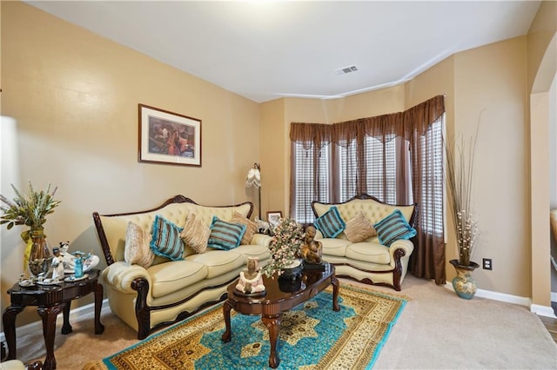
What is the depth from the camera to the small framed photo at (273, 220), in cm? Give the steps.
Edge pixels: (273, 211), (273, 228)
True span across the view ~ 31.2 cm
Span in the image = 228 - 211 = 17 px
Focal length ~ 250 px
Distance from the camera = focal length * true span / span in the image = 250 * 31.2 / 17 = 458.8 cm
